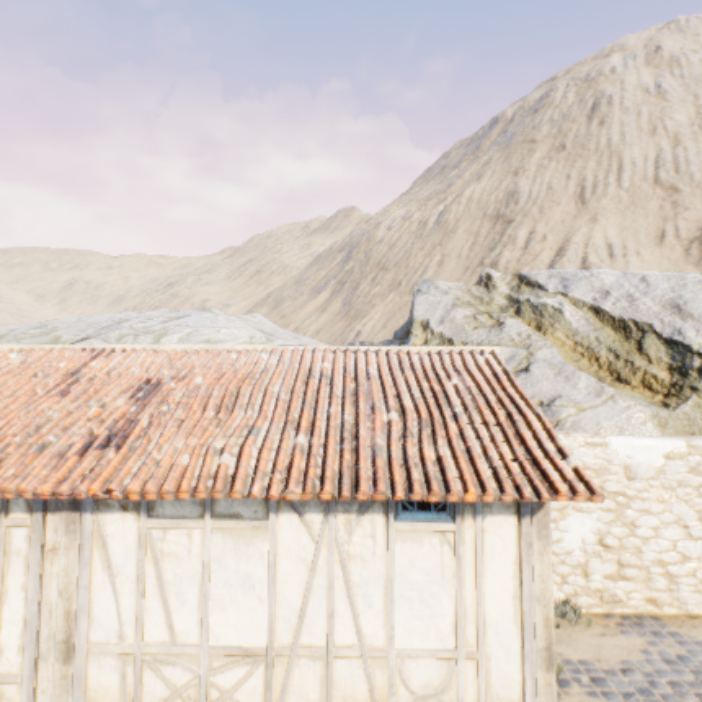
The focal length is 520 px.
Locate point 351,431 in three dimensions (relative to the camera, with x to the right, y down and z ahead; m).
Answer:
(0.01, 1.00, 6.85)

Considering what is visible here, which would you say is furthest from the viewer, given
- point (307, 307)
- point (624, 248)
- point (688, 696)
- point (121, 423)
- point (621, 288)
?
point (307, 307)

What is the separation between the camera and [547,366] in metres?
13.6

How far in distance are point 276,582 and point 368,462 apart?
1.86 metres

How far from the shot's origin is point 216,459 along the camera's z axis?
20.3 ft

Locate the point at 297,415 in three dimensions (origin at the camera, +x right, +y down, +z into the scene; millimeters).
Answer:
(-725, 839, 7229)

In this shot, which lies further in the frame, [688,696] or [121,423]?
[688,696]

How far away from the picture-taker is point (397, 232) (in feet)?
191

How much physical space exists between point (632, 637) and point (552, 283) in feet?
35.7

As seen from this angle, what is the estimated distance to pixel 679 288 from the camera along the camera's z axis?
49.0ft

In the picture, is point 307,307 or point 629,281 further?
point 307,307

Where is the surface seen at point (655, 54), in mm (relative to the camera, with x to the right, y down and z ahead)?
(36074, -35183, 58804)

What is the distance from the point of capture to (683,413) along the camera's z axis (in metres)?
12.1

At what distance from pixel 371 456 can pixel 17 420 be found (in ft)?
15.4

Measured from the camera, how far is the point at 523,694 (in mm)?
6563

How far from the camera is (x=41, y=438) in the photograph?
658cm

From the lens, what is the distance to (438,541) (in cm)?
653

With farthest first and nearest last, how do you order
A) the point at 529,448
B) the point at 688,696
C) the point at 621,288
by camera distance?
the point at 621,288 > the point at 688,696 > the point at 529,448

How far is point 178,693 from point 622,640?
6.69 meters

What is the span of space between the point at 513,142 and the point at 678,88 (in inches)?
679

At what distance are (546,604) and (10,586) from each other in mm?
6372

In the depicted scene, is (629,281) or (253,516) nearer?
(253,516)

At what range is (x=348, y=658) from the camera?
6566mm
